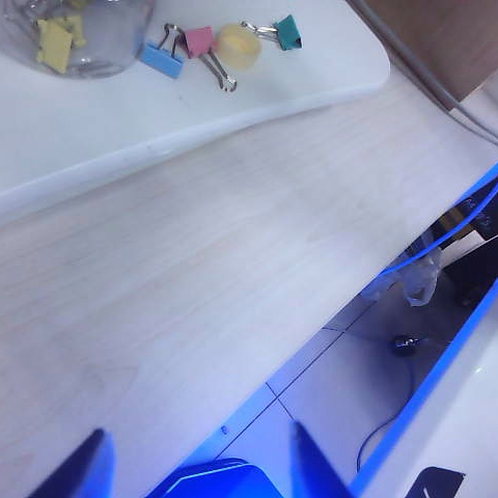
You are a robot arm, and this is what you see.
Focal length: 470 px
### What's the left/right, up/down, in/out move that gets the jaws onto the blue clip at column 156, row 56?
5 centimeters to the left / 4 centimeters up / 26 centimeters forward.

### how much further does the gripper need to advance to be level with the pink clip at column 199, row 38
~29 centimeters.

### sideways + vertical offset from gripper axis to the pink clip at column 199, row 38
3 centimeters to the left / 5 centimeters up.

